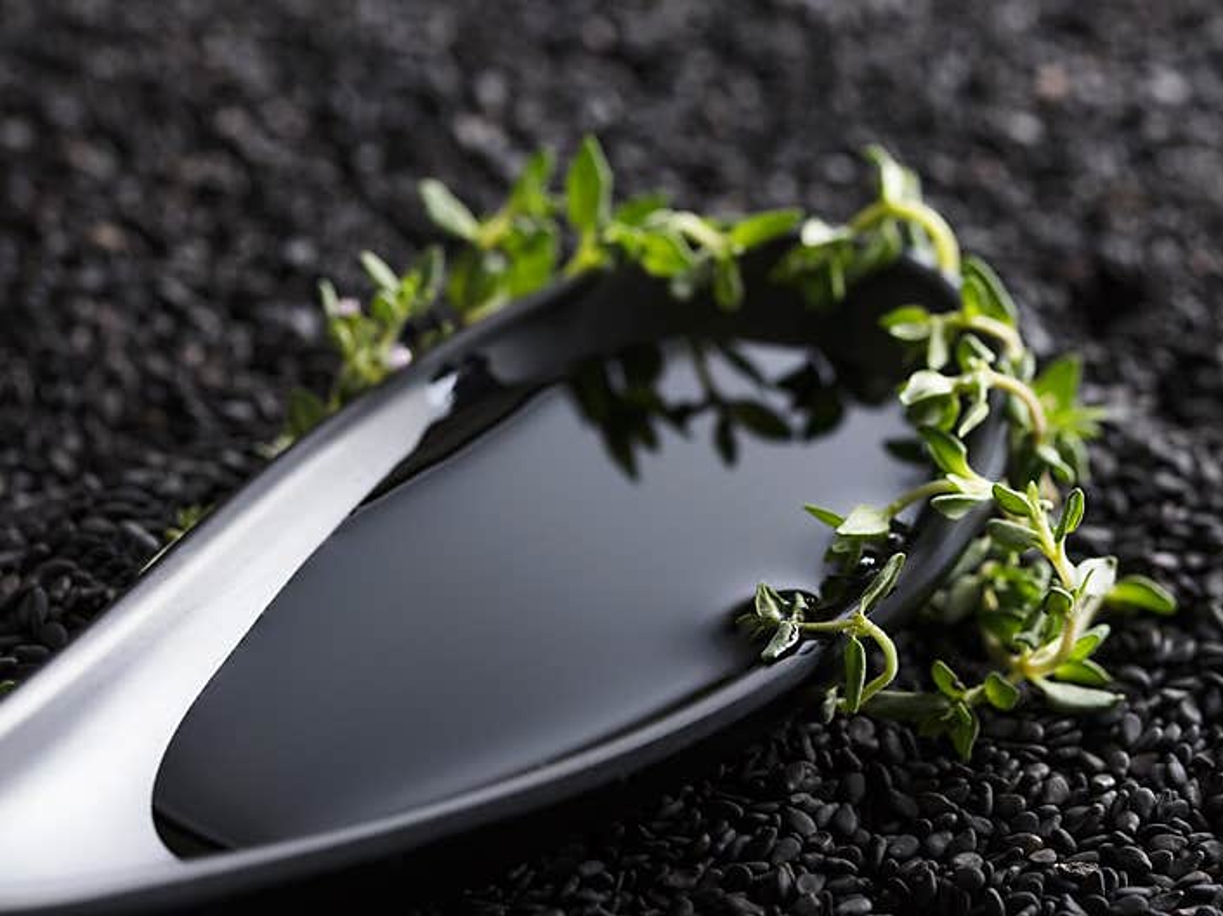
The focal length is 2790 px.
What distance is the thyme sprig from the camera at?
approx. 20.5 cm
what is distance of the small green leaf at pixel (588, 188) to the camera
approx. 23.0 cm
Is the spot at (4, 103) less than 22 cm away from where the picture was taken? (Y/N)
N
